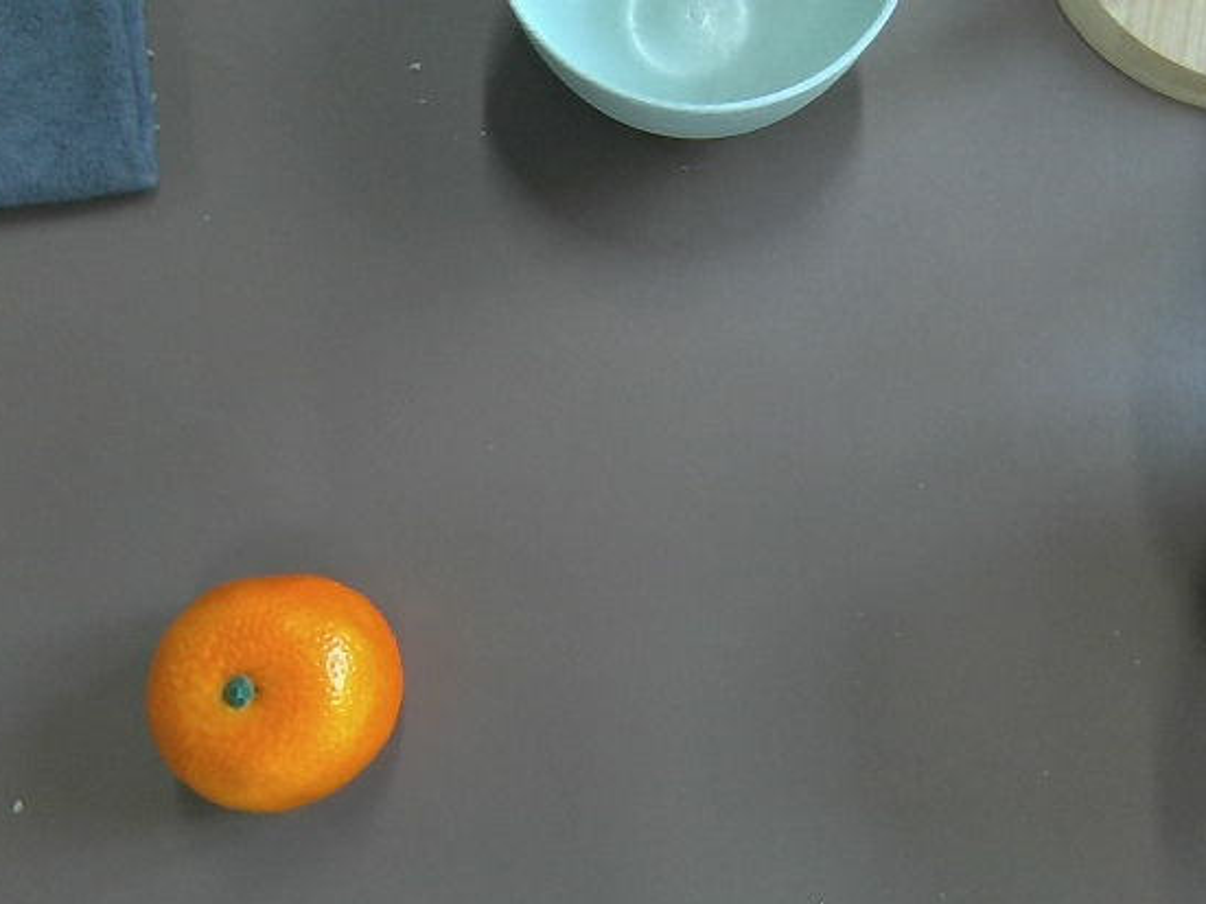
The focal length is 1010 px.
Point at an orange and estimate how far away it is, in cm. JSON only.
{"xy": [279, 673], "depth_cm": 28.9}
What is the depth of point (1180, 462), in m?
0.354
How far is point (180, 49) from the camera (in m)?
0.369
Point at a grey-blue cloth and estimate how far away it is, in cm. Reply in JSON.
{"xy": [49, 75], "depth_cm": 35.7}
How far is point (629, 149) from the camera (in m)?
0.366
